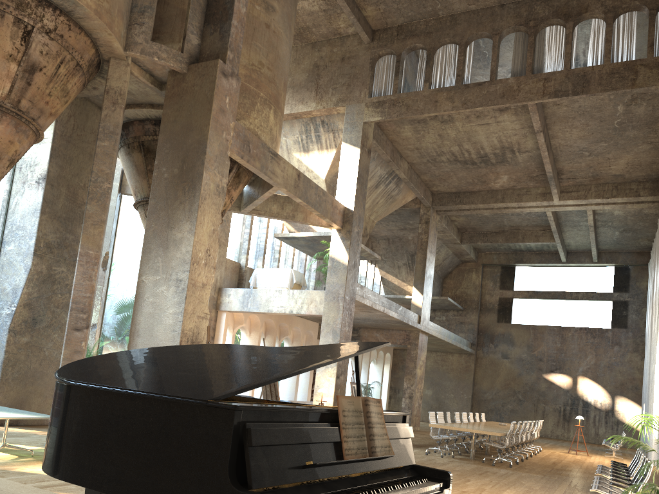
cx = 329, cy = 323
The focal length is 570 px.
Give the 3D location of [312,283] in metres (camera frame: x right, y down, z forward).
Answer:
(-0.70, -1.64, 23.13)

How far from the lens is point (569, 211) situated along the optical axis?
2274cm

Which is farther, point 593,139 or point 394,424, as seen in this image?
point 593,139

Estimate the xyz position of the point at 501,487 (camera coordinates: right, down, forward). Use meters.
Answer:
(2.90, 2.76, 9.54)

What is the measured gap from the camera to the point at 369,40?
16.0m

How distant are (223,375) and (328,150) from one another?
16309mm

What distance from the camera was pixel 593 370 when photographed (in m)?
27.6

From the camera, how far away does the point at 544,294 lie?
29095 mm

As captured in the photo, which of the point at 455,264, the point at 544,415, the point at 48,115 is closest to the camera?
the point at 48,115

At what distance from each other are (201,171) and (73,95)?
2.60 meters

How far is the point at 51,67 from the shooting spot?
849 centimetres

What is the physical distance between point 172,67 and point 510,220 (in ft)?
60.9

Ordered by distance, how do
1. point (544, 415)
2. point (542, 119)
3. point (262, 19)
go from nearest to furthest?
point (262, 19) → point (542, 119) → point (544, 415)

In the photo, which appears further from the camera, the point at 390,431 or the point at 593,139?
the point at 593,139

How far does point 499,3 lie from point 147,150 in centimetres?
979

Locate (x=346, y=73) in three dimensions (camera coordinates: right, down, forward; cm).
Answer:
(49, -724, 1635)

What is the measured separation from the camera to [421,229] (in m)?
22.4

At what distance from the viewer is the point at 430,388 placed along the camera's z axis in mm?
30679

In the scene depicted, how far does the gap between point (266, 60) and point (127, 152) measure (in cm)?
358

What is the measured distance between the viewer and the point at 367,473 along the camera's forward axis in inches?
88.3

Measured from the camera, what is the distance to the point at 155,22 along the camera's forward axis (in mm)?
11282

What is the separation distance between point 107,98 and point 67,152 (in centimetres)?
214

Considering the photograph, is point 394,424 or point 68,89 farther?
point 68,89
